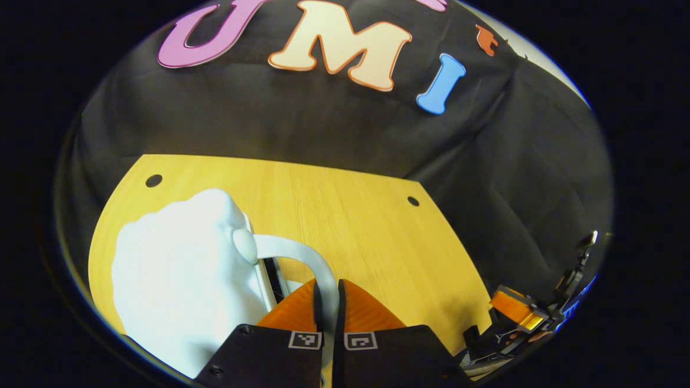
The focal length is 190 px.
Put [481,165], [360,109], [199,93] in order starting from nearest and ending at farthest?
[199,93] → [360,109] → [481,165]

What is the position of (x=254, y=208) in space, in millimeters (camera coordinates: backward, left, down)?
(-396, 208, 35)

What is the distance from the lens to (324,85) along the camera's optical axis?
423 mm

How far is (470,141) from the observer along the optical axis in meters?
0.739

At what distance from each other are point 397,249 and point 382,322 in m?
0.397

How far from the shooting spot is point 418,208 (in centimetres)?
64.2

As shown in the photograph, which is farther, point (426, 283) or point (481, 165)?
point (481, 165)

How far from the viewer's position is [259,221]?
37.2 centimetres

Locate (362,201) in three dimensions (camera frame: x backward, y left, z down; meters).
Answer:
(-0.557, -0.051, 0.024)

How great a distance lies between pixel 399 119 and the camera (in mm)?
574

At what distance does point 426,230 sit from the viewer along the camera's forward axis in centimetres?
55.4

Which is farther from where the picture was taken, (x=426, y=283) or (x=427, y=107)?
(x=427, y=107)

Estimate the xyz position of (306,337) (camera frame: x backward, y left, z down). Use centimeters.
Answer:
(-5.6, 1.5, 6.9)

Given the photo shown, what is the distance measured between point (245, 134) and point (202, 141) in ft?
0.457

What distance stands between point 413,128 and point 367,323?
68.7 cm

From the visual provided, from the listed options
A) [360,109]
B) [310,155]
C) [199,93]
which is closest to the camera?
[199,93]

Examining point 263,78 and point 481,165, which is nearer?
point 263,78

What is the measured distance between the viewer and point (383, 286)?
1.141ft

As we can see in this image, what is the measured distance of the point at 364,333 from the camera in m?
0.061

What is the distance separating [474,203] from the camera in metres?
0.836

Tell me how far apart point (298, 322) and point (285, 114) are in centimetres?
52.0

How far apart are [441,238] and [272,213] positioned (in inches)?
20.43

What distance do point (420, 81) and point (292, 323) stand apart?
0.687 metres
